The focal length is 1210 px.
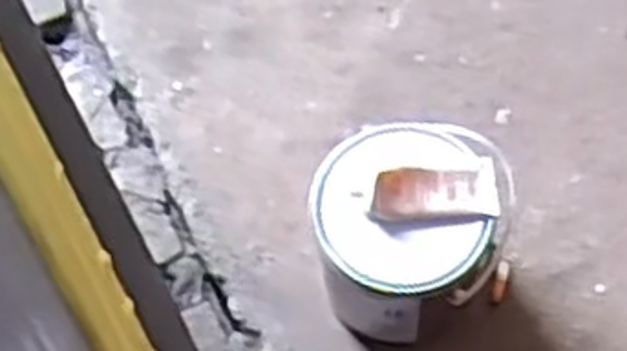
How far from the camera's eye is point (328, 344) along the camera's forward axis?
1.15 m

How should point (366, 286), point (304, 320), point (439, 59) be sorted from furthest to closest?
1. point (439, 59)
2. point (304, 320)
3. point (366, 286)

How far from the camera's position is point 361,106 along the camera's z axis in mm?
1260

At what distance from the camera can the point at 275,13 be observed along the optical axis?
4.328 feet

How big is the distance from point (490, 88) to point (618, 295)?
254 millimetres

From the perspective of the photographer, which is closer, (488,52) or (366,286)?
(366,286)

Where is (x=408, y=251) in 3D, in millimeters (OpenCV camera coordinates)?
(80, 64, 1014)

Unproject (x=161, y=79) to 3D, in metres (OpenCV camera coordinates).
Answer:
(-0.158, -0.100, 1.292)

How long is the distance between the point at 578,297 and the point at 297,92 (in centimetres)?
35.8

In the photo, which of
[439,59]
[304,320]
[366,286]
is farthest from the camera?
[439,59]

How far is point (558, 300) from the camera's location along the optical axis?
1157mm

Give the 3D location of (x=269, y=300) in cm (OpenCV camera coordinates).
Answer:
(-4.2, 12.1, 117.8)

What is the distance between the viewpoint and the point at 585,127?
1.23m

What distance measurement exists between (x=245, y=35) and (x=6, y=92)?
1.02m

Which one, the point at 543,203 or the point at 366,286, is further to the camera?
the point at 543,203

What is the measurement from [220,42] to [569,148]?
384 mm

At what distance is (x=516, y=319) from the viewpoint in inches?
45.34

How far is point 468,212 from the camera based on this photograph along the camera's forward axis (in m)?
1.02

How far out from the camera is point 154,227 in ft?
4.10

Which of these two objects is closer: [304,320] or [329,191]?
[329,191]

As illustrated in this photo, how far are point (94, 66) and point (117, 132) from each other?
81mm

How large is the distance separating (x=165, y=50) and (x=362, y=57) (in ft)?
0.68

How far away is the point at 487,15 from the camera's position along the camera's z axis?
4.251 ft
